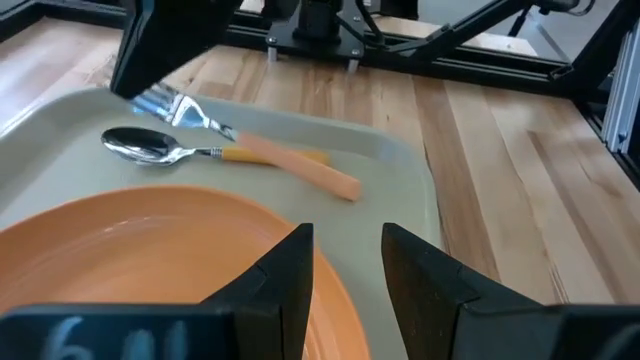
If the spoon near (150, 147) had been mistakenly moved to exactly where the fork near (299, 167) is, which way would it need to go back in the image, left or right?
left
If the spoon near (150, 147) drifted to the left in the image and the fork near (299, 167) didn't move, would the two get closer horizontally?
no
